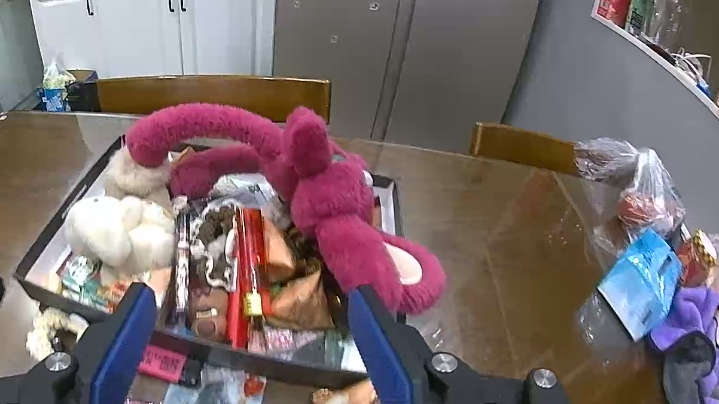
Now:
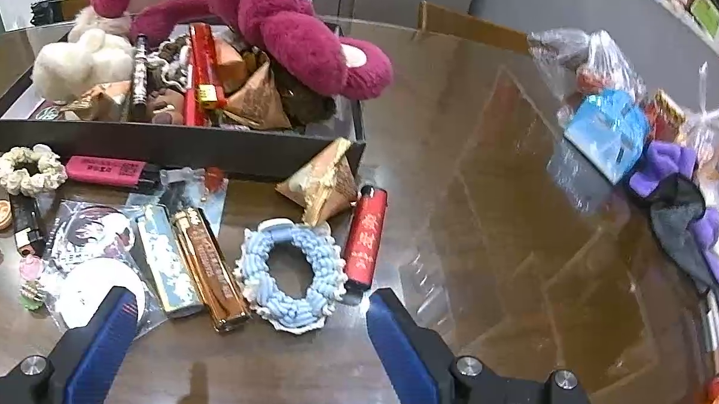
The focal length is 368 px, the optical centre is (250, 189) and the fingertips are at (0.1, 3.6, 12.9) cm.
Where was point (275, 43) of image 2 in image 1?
[330, 258]
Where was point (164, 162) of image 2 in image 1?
[204, 359]
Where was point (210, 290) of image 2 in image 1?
out of view
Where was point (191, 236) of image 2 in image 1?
out of view
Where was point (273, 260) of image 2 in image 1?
out of view
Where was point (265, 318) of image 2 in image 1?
out of view
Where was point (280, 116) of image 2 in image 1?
[325, 320]
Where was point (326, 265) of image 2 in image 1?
out of view
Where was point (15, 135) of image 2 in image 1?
[50, 299]
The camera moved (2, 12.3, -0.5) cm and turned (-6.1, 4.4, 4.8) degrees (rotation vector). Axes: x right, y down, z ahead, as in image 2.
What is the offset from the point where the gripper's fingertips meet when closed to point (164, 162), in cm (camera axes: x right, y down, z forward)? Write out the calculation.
In image 1: (204, 359)
Lens distortion: too large to triangulate
Depth ≈ 26.4 cm
Right of the camera = (x - centre x) · depth / focal length = (164 - 250) · 26.4 / 368 = -6.2 cm
Down from the camera = (y - centre y) · depth / focal length = (162 - 189) · 26.4 / 368 = -1.9 cm
Offset = (right, down, depth) - fingertips = (-6.2, -1.9, 26.4) - (0.1, 3.6, 12.9) = (-6.3, -5.5, 13.5) cm
Between the fingers? no
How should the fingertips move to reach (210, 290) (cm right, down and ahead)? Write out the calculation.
In image 1: out of view, so can't triangulate
Depth ≈ 19.5 cm
Right of the camera ≈ -2.2 cm
Down from the camera ≈ 5.5 cm
Offset = (right, down, depth) - fingertips = (-2.2, 5.5, 19.5) - (0.1, 3.6, 12.9) = (-2.3, 1.9, 6.6) cm
Between the fingers? no
